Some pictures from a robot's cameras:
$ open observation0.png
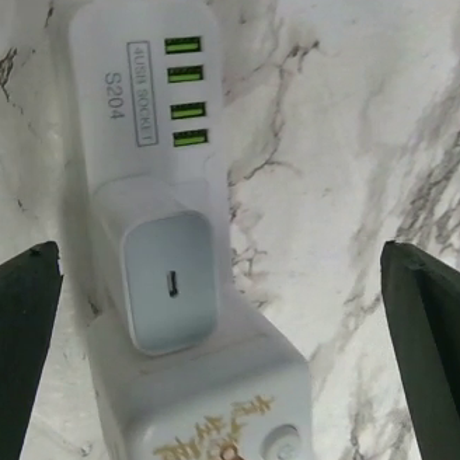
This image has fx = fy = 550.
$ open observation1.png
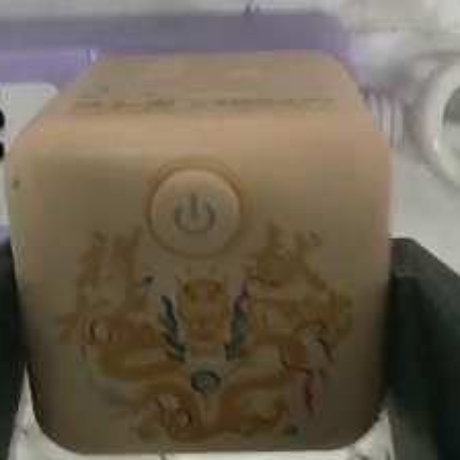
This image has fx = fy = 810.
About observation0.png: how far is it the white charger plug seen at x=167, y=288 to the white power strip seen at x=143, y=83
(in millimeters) 90
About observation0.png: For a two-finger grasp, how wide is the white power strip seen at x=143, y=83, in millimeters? 56
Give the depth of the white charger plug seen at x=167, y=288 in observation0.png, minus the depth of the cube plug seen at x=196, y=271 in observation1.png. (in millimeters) 37
